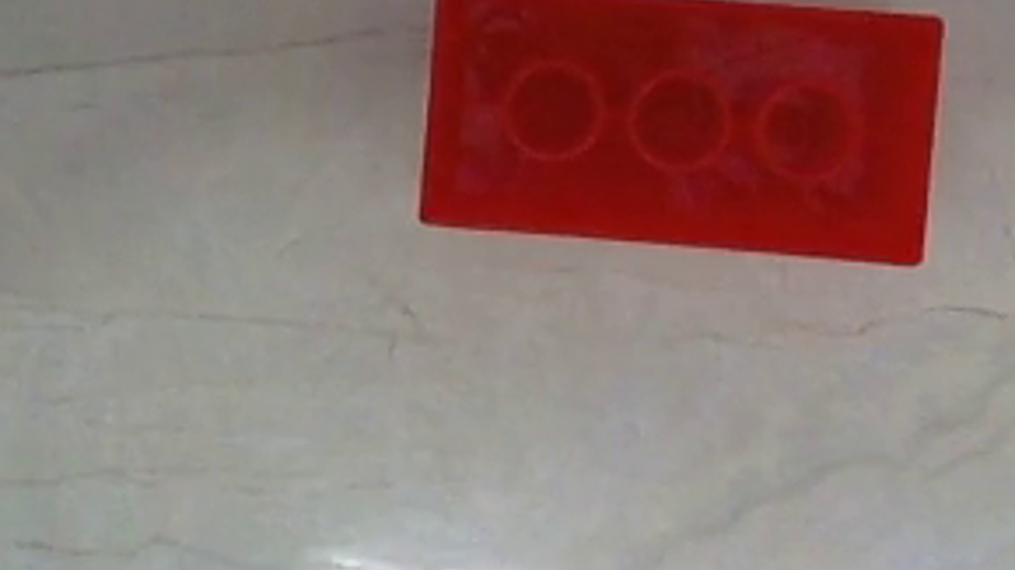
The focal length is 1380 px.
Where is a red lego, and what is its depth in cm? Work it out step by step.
Location: (607, 113)
Opposite edges: (431, 100), (934, 142)
Size in pixels = sqrt((934 - 431)**2 + (142 - 100)**2) = 505 px
Real size ~ 6.3 cm
Distance = focal length * real size / size in pixels = 1380 * 6.3 / 505 = 17.2 cm
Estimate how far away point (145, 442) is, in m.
0.20
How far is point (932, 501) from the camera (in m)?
0.20
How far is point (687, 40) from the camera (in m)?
0.17
